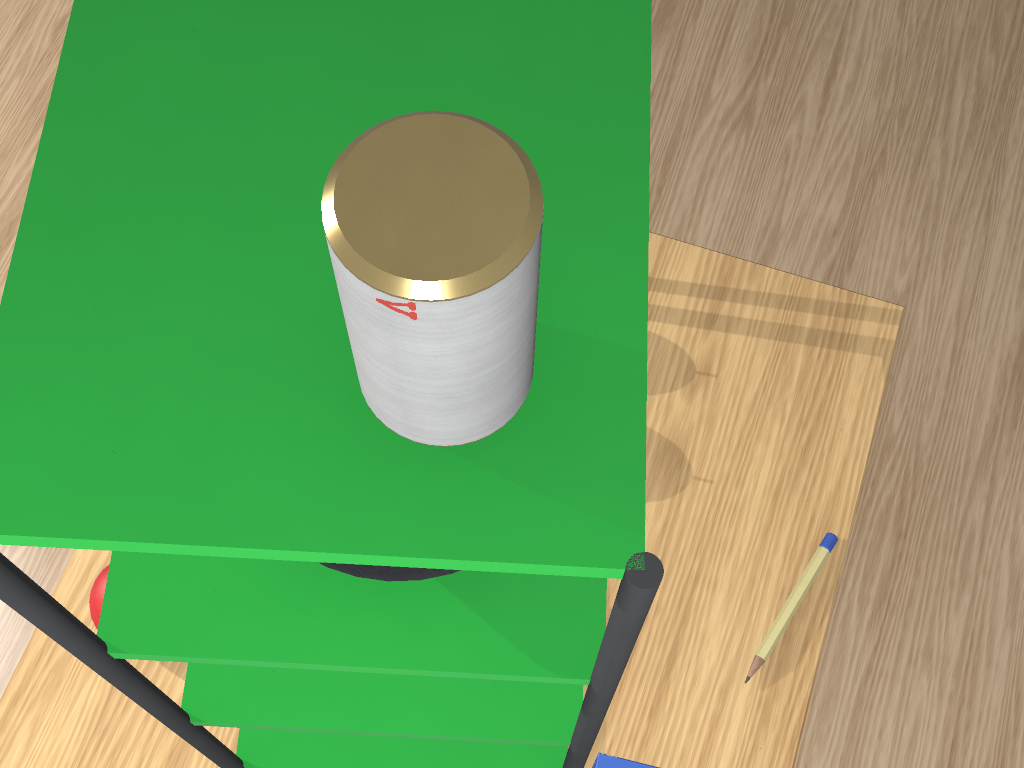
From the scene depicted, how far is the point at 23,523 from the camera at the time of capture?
1.547ft

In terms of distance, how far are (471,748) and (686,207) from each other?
1337 millimetres

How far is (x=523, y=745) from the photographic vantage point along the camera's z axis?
3.272ft

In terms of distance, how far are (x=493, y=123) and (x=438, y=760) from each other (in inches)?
23.49

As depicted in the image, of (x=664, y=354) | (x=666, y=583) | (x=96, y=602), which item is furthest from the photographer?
(x=664, y=354)

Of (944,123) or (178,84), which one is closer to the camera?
(178,84)

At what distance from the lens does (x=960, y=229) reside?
2.153 meters

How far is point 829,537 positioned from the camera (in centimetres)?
107.0

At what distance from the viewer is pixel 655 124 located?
2.232 metres

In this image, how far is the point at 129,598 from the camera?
0.654m

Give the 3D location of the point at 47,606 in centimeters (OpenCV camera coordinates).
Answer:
(-19.7, 9.4, 55.8)

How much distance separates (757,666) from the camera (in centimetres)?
102.8

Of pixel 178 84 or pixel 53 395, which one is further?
pixel 178 84

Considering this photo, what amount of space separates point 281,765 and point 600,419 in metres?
0.605

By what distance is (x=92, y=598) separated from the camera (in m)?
0.997

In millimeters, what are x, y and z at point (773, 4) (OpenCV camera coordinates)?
(466, -676, 2341)

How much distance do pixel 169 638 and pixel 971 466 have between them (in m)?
1.589

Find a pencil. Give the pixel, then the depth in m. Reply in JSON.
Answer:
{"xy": [792, 603], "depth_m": 1.048}
